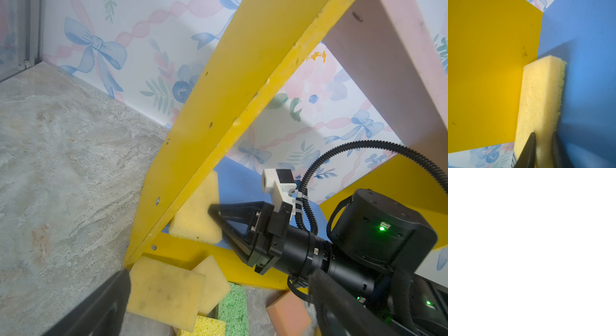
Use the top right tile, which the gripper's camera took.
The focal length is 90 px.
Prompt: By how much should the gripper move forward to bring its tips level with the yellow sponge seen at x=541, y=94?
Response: ~1.2 cm

